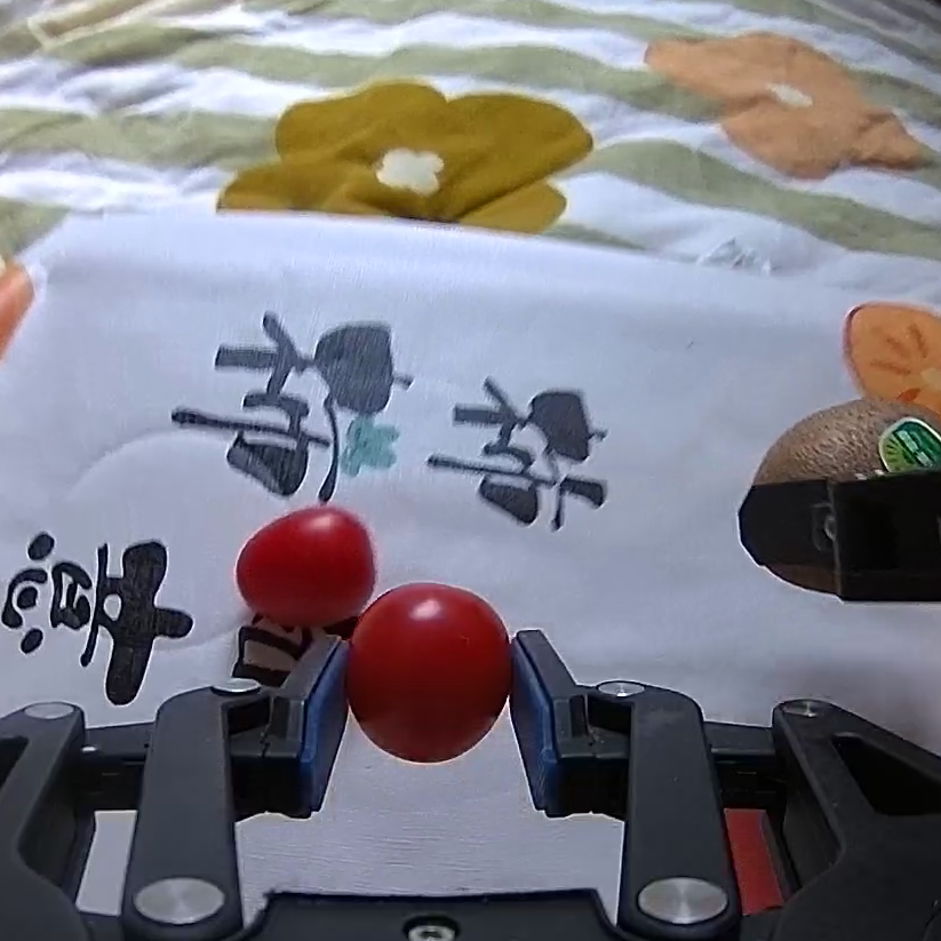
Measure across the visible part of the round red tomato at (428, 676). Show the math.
Physical span ≈ 3.1 cm
Opposite edges: (428, 583), (428, 762)
Span in the image = 762 - 583 = 179 px
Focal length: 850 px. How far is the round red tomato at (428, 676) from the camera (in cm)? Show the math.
Distance from the camera = focal length × physical span / span in the image = 850 × 3.1 / 179 = 14.7 cm
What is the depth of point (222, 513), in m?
0.235
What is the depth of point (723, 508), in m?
0.248
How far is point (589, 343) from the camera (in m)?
0.282
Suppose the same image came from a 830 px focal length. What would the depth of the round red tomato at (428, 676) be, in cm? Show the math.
Distance from the camera = focal length × physical span / span in the image = 830 × 3.1 / 179 = 14.4 cm
